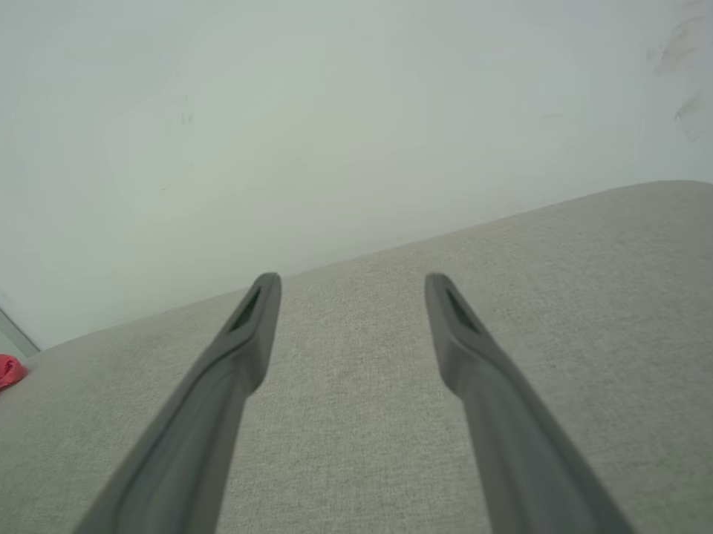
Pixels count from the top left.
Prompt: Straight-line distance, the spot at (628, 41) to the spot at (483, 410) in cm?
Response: approx. 67.3 cm

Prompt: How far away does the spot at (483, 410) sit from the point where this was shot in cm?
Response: approx. 7.1 cm

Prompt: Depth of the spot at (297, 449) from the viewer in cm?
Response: approx. 25.4 cm

